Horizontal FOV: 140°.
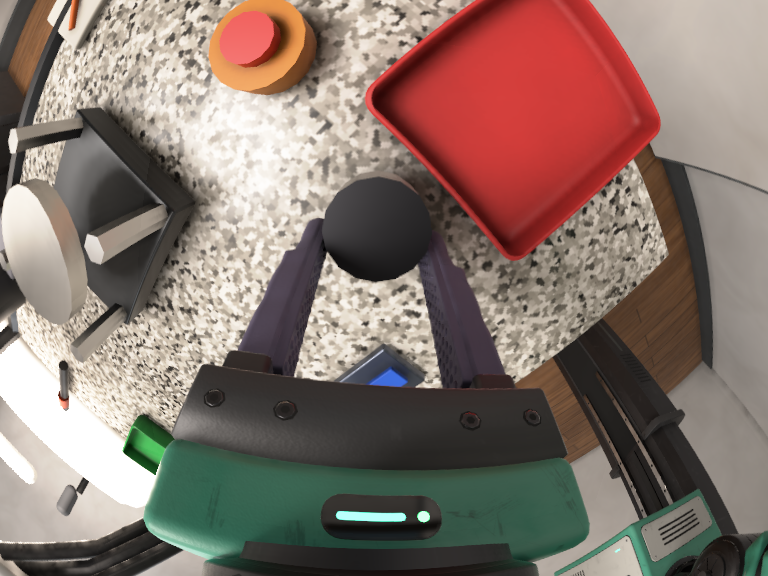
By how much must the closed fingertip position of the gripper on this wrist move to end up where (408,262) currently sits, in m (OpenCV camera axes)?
(0.016, 0.015, -0.026)

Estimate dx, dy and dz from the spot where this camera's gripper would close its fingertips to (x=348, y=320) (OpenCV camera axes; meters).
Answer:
(-0.019, 0.049, 0.044)

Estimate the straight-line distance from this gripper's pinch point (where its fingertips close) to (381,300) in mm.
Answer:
50

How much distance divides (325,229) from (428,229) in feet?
0.15

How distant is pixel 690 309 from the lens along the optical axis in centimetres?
128.4

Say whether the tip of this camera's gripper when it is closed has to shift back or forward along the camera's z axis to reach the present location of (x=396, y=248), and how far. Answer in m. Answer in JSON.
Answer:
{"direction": "back", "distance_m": 0.029}

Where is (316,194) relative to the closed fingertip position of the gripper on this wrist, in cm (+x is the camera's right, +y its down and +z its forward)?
(-3.3, -2.7, 0.4)

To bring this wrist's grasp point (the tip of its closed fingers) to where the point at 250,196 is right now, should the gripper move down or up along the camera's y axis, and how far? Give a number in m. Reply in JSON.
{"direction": "up", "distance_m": 0.028}

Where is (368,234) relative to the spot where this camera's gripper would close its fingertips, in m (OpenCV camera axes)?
(-0.002, 0.004, -0.032)

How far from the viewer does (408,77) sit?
0.14 metres

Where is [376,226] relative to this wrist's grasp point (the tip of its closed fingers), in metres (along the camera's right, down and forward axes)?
(0.002, 0.000, -0.033)

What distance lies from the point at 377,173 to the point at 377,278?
4.8 cm

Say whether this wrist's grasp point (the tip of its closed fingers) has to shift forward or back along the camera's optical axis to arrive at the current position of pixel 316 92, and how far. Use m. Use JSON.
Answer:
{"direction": "back", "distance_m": 0.023}

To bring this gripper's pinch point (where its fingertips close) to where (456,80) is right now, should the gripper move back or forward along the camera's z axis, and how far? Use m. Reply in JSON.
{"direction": "back", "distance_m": 0.029}

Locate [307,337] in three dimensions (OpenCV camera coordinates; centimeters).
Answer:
(-5.5, 3.5, 21.8)

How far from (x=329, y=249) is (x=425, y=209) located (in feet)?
0.15

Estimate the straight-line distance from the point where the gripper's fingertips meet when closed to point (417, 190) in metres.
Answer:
0.04

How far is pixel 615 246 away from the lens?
0.18 meters

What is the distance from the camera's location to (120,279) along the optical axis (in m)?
0.17

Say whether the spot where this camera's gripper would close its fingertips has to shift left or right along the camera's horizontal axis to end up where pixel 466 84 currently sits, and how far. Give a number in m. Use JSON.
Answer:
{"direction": "right", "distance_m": 0.049}
